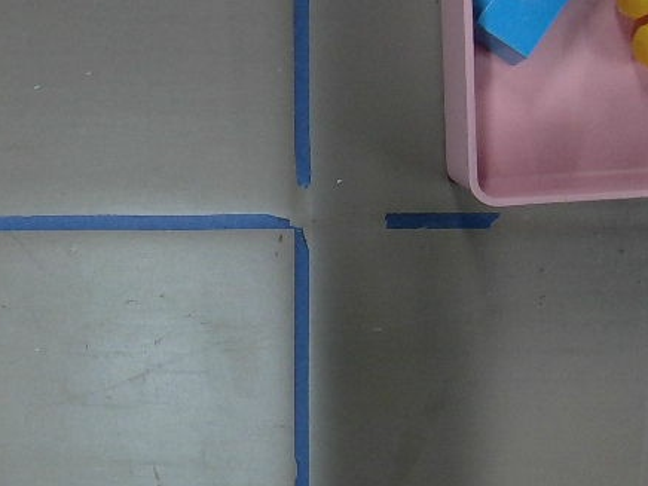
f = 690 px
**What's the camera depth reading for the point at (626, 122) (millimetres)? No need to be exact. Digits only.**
459

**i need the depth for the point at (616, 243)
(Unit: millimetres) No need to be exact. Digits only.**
469

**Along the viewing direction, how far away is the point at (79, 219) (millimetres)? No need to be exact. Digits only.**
459

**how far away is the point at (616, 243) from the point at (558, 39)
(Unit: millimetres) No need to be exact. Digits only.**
137

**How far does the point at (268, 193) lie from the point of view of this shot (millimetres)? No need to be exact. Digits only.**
460

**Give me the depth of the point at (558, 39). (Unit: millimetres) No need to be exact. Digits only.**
453

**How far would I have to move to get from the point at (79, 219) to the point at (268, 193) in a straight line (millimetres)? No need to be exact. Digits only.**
129

